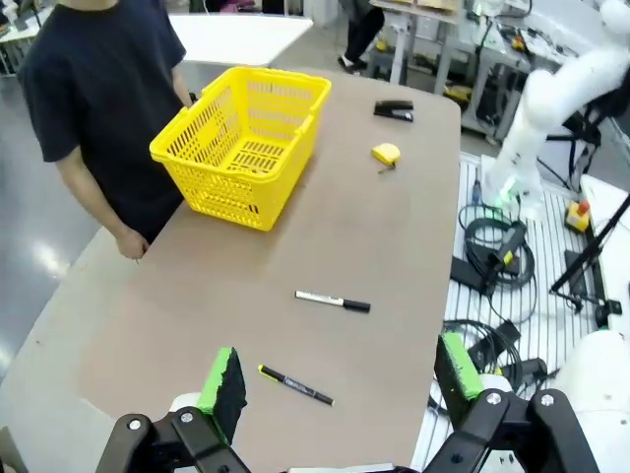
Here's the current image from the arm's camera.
Comparing how far the spot at (521, 181) and the spot at (472, 81) are from the camera, the farther is the spot at (472, 81).
Comparing how far the spot at (394, 76) and the spot at (516, 230) are from the camera, the farther is the spot at (394, 76).
Comparing how far the spot at (506, 230) and the spot at (65, 383) are from the camera, the farther is the spot at (65, 383).
The z-distance from the camera to the spot at (134, 197) is 81.6 cm.
